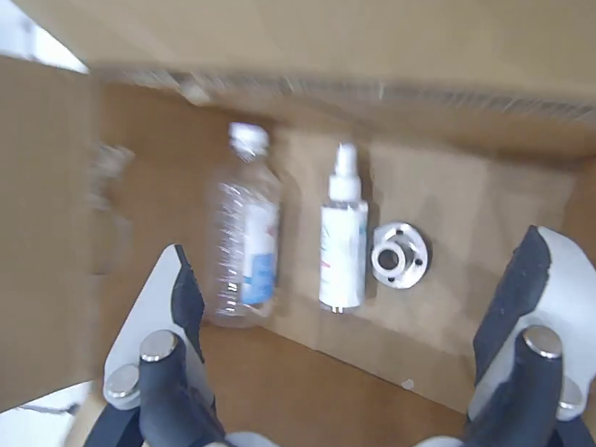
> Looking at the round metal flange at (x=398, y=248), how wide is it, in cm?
4.7
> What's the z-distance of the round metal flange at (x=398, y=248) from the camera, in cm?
27.8
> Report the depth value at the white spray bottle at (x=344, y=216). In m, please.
0.277
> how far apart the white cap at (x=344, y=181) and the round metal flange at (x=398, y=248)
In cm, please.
6.8
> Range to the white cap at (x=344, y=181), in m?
0.277
